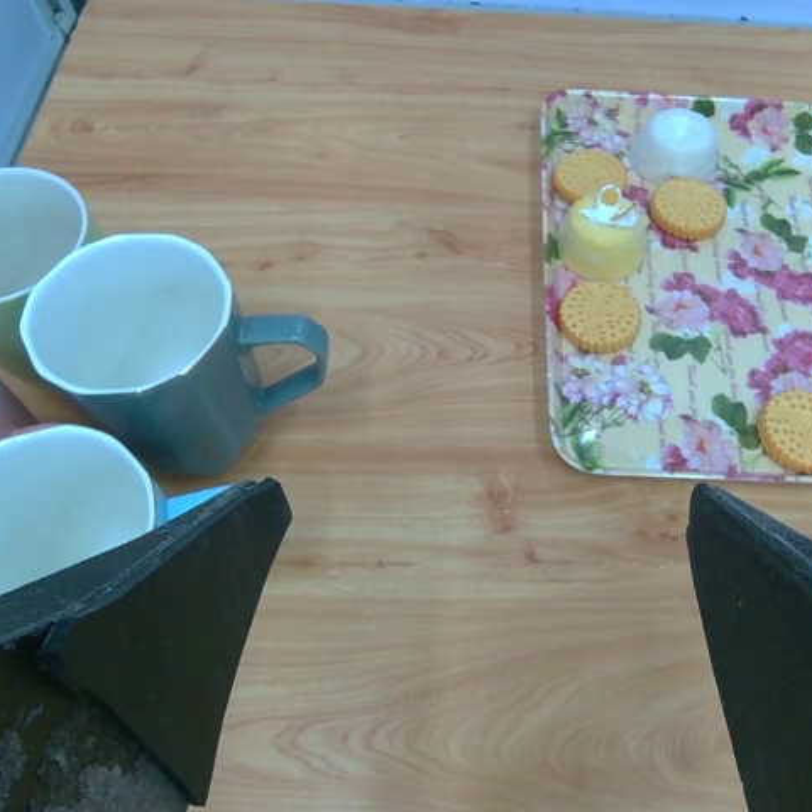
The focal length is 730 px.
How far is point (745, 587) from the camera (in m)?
0.117
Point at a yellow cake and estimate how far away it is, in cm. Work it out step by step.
Location: (606, 224)
Opposite edges: (572, 205), (636, 270)
Apparent size = √((636 − 572)² + (270 − 205)²) = 91 px
Real size ≈ 5.5 cm
Depth = focal length × real size ÷ apparent size = 730 × 5.5 ÷ 91 = 44.1 cm
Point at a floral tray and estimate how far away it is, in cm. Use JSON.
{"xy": [772, 312], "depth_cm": 44.7}
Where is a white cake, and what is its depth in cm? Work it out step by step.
Location: (672, 148)
Opposite edges: (629, 146), (714, 143)
Apparent size = √((714 − 629)² + (146 − 143)²) = 85 px
Real size ≈ 5.5 cm
Depth = focal length × real size ÷ apparent size = 730 × 5.5 ÷ 85 = 47.2 cm
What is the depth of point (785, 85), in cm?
55.6
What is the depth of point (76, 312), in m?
0.315
